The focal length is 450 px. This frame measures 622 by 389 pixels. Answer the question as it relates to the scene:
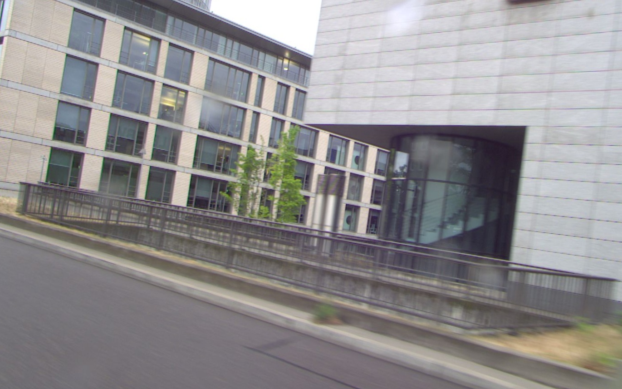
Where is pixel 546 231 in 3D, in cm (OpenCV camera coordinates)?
(685, 102, 1248)

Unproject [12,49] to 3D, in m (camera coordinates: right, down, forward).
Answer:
(-22.31, -10.43, 36.00)

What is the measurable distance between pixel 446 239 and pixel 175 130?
32.1 meters

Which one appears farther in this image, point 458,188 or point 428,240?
point 458,188

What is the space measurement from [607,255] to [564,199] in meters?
1.83

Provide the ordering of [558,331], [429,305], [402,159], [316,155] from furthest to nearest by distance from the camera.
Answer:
[316,155], [402,159], [429,305], [558,331]

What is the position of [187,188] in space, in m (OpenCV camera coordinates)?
(-11.55, -0.49, 43.29)

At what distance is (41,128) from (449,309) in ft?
121

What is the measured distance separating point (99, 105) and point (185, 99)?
745 centimetres

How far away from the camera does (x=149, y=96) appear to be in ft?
137

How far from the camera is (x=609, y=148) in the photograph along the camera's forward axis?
38.9ft

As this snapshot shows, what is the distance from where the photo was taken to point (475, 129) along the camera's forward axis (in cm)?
1464

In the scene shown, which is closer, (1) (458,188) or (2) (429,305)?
(2) (429,305)

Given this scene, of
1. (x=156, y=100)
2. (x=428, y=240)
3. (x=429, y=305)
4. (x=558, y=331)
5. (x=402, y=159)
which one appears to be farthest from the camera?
(x=156, y=100)

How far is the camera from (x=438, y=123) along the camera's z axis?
14871 mm

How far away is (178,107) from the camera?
48005mm

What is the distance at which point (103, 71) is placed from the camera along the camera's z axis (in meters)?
39.3

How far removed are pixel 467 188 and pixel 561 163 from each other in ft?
15.5

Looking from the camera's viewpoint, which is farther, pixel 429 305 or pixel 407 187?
pixel 407 187

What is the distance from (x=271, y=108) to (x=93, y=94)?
1648 centimetres

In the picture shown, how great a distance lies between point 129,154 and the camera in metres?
47.8

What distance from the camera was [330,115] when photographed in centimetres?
1753

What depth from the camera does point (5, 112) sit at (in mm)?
35834
